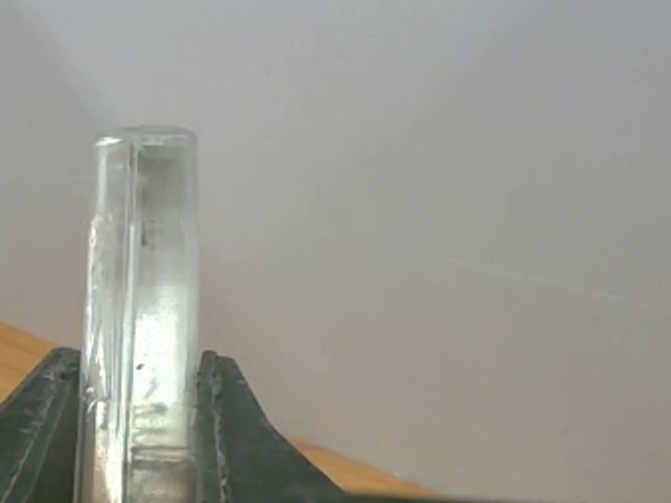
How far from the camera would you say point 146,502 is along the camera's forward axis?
0.384 feet

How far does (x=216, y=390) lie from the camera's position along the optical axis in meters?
0.120

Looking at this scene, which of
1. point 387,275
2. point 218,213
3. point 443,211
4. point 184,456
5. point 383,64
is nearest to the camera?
point 184,456

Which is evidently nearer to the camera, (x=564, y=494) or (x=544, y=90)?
(x=544, y=90)

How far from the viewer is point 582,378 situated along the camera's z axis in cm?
57.4

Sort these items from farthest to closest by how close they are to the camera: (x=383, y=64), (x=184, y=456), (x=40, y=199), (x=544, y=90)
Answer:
(x=40, y=199) → (x=383, y=64) → (x=544, y=90) → (x=184, y=456)

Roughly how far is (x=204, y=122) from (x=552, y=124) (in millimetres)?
238

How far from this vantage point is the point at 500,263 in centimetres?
55.3

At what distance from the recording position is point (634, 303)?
52.5 centimetres

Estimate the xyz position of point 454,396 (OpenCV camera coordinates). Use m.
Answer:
(0.082, 0.105, 0.639)

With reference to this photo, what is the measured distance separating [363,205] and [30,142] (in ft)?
1.045

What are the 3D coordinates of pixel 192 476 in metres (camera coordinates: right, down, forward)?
(-0.020, 0.032, 0.119)

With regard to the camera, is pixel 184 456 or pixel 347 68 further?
pixel 347 68

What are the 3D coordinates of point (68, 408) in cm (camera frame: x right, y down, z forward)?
(-4.0, 2.4, 12.3)

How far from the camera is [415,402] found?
0.664 m

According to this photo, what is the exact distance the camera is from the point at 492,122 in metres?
0.501

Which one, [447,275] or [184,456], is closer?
[184,456]

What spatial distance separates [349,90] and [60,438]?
0.439 m

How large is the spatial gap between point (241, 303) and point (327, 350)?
0.080 metres

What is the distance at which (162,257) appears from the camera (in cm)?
13.3

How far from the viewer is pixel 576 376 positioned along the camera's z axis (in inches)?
22.65

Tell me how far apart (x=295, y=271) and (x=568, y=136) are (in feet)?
0.761

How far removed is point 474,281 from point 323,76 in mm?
162
